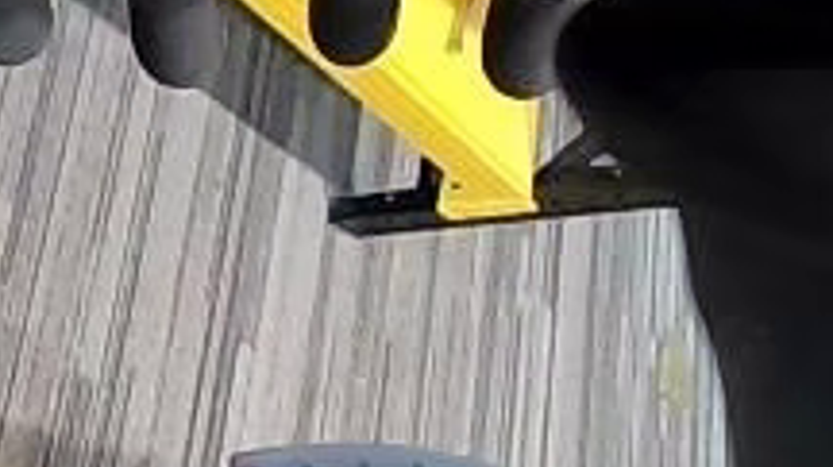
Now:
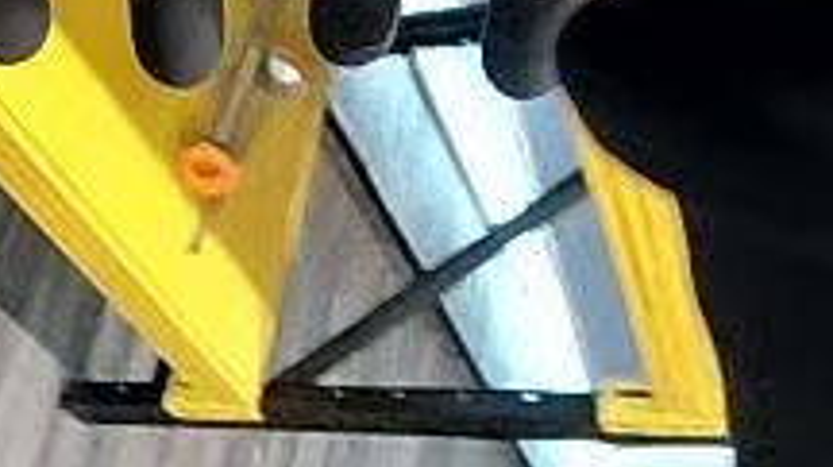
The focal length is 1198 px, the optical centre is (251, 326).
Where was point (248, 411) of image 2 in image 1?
[522, 201]
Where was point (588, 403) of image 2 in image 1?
out of view
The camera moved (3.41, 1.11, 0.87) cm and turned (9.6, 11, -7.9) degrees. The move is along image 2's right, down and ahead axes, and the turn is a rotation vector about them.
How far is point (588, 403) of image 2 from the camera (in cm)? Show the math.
Same point in image 1: out of view, so can't triangulate
Depth by eye ≈ 84.5 cm
